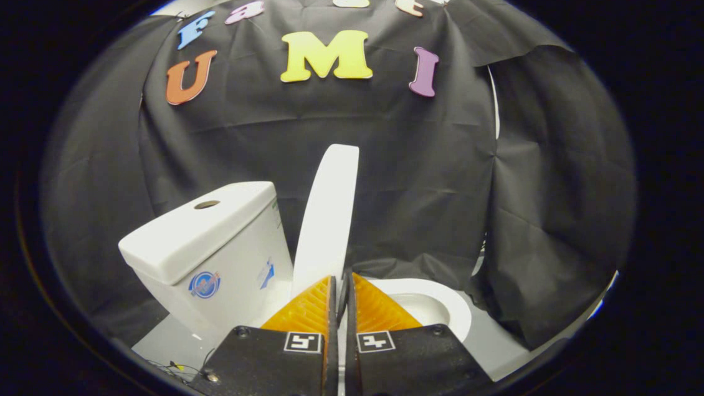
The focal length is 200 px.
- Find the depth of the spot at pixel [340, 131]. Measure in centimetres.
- About 81.8 centimetres
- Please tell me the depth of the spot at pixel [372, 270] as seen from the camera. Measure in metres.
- About 1.068 metres
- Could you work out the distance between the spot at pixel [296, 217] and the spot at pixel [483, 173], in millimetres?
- About 957 millimetres
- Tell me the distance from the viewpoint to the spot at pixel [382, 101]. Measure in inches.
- About 30.7 inches
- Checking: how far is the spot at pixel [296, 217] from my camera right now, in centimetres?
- About 96.6 centimetres
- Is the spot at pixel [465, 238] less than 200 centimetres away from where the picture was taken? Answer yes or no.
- Yes
